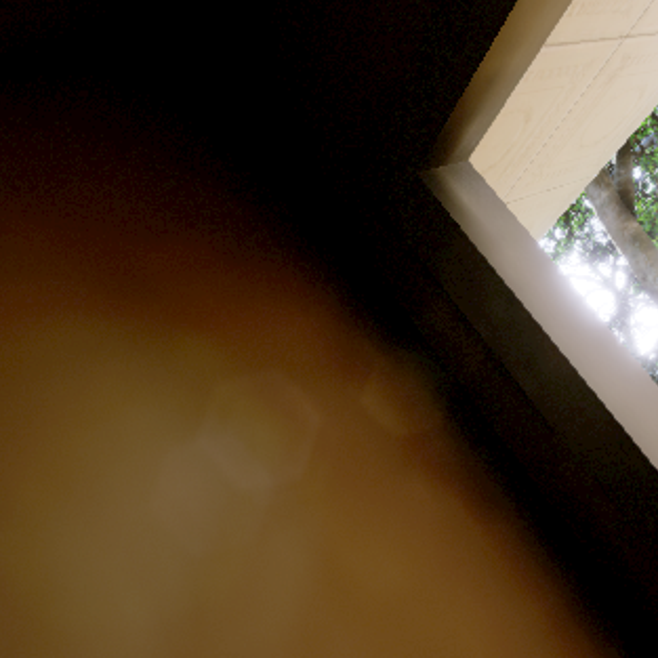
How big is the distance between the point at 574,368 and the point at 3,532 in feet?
3.04

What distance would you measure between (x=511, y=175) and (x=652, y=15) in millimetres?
873

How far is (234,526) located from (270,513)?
6cm

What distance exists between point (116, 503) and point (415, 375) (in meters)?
0.63

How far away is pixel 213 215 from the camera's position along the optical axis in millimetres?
1414

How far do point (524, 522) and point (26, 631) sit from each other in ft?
2.82

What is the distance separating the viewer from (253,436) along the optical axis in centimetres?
114

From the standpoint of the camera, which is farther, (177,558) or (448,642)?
(448,642)

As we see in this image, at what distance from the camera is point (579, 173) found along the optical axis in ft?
13.5

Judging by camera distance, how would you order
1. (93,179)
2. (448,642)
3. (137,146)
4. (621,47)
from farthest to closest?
(621,47)
(137,146)
(93,179)
(448,642)

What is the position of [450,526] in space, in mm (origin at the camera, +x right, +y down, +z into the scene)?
(220, 360, 1172)

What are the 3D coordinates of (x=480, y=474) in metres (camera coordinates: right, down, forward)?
(0.29, 0.28, 1.26)

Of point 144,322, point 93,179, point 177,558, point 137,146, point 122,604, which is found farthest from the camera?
point 137,146

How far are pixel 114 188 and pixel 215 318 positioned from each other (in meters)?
0.34

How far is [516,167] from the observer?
3463 mm

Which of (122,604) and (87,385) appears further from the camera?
(87,385)

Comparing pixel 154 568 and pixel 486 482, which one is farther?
pixel 486 482

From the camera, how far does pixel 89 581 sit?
92cm

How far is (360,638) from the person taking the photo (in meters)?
1.00

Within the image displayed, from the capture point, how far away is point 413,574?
3.58ft

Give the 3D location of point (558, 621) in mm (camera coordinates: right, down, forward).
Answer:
(408, 522, 1133)

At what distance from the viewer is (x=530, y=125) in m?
3.17

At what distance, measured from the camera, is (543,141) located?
3409 mm
